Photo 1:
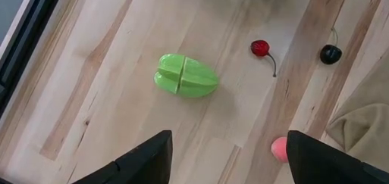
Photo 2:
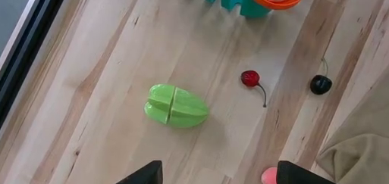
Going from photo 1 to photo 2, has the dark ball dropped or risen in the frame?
Dropped.

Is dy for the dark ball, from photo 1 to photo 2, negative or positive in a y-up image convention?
Negative.

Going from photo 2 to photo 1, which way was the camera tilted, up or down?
Down.

